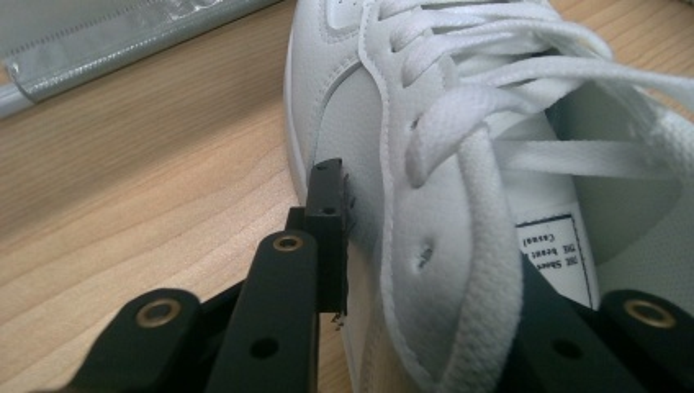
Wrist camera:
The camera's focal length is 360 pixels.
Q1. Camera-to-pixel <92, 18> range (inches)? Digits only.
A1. 7.0

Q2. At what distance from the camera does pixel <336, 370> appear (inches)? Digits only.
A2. 5.4

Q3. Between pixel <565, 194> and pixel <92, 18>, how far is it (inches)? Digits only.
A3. 8.8

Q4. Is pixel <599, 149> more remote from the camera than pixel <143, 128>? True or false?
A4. false

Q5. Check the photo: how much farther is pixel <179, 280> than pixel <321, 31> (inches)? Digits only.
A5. 1.4

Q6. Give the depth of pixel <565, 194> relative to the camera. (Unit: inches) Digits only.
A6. 3.8

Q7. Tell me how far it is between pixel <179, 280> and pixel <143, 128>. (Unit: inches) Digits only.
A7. 2.9

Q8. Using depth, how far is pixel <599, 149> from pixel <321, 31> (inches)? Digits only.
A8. 3.2

